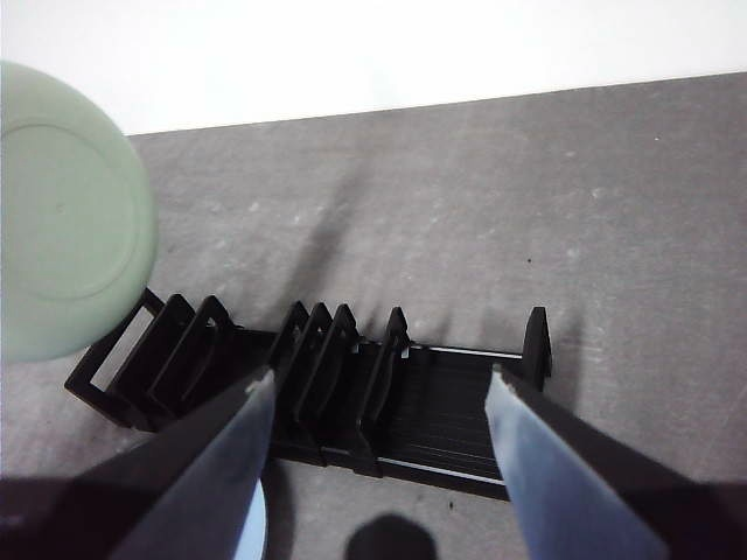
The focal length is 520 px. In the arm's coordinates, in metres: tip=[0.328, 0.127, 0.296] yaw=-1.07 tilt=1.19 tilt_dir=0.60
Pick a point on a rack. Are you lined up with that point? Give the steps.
Rack: pixel (340, 378)
Spot straight below the gripper: below the picture
Error right in the picture ≈ -0.100 m
Error up in the picture ≈ 0.190 m
Picture right, in the arm's axes = (cos(yaw), sin(yaw)) = (cos(-1.07), sin(-1.07)) = (0.480, -0.877)
Picture up, in the arm's axes = (-sin(yaw), cos(yaw)) = (0.877, 0.480)
Move = error right × picture right + error up × picture up = -0.100 × (0.480, -0.877) + 0.190 × (0.877, 0.480) = (0.119, 0.179) m
New position = tip + move = (0.328, 0.127) + (0.119, 0.179) = (0.447, 0.306) m
Length of the move = √(0.119² + 0.179²) = 0.215 m
Lined up (within 0.02 m)? 0.215 ≥ 0.02, so no
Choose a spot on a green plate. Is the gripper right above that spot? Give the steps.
Green plate: pixel (64, 210)
Spot straight below the gripper: below the picture
Error right in the picture ≈ -0.226 m
Error up in the picture ≈ 0.205 m
Picture right, in the arm's axes = (cos(yaw), sin(yaw)) = (cos(-1.07), sin(-1.07)) = (0.480, -0.877)
Picture up, in the arm's axes = (-sin(yaw), cos(yaw)) = (0.877, 0.480)
Move = error right × picture right + error up × picture up = -0.226 × (0.480, -0.877) + 0.205 × (0.877, 0.480) = (0.071, 0.297) m
New position = tip + move = (0.328, 0.127) + (0.071, 0.297) = (0.399, 0.424) m
Length of the move = √(0.071² + 0.297²) = 0.305 m
Lined up (within 0.02 m)? 0.305 ≥ 0.02, so no
